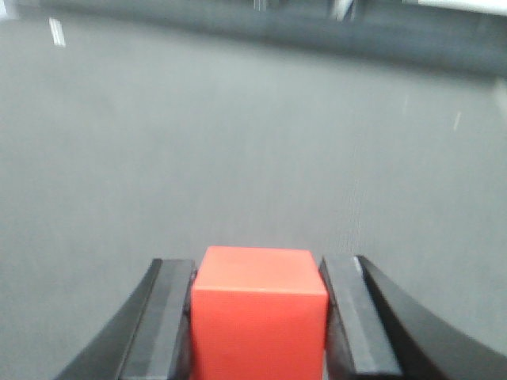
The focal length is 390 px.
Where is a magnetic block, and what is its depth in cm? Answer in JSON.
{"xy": [259, 306], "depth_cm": 9.5}
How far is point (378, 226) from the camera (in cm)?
46.8
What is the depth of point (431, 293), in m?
0.391
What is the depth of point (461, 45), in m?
0.821
